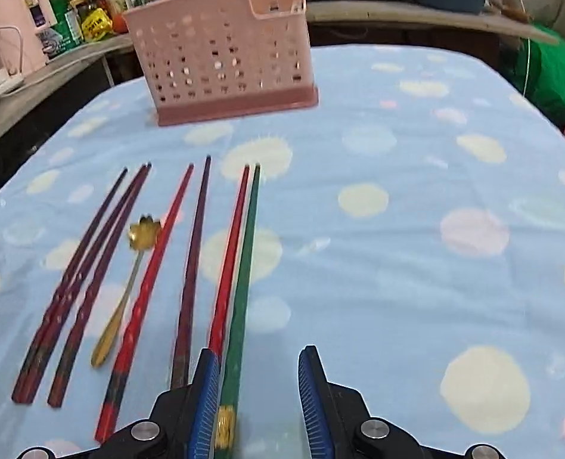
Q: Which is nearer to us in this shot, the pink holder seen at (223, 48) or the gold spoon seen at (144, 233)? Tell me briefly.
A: The gold spoon is closer to the camera.
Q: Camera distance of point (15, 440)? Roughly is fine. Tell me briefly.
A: The depth is 0.14 m.
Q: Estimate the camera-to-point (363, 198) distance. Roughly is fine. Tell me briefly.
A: It's 0.25 m away.
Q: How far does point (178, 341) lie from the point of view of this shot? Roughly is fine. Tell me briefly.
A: It's 0.18 m away.
